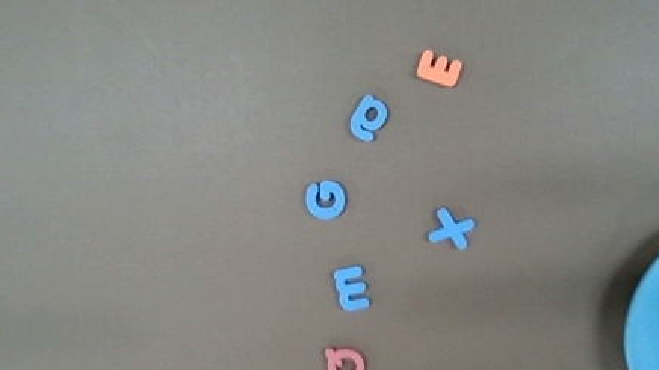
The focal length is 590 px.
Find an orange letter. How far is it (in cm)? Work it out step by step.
Location: (433, 68)
Edges: (419, 62), (458, 75)
Apparent size = sqrt((458 - 419)**2 + (75 - 62)**2) = 41 px
True size ~ 3.2 cm
Depth = focal length * true size / apparent size = 590 * 3.2 / 41 = 46.0 cm
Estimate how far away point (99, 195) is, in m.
0.494
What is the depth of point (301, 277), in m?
0.505
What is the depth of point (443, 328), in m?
0.512
